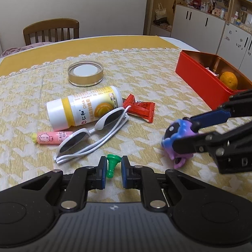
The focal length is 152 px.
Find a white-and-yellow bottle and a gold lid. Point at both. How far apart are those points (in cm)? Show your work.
White-and-yellow bottle: at (85, 108), depth ≈ 19.9 cm
Gold lid: at (85, 72), depth ≈ 29.5 cm
Difference in the image plane ≈ 8.5 cm
Depth difference = 29.5 − 19.9 = 9.6 cm
Distance = √(difference in the image plane² + depth difference²) = √(8.5² + 9.6²) = 12.8 cm
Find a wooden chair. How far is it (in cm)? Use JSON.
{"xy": [51, 31], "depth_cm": 91.2}
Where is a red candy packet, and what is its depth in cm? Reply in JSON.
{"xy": [141, 110], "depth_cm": 23.2}
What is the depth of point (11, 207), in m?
0.048
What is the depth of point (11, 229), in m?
0.036
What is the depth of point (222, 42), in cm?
143.7
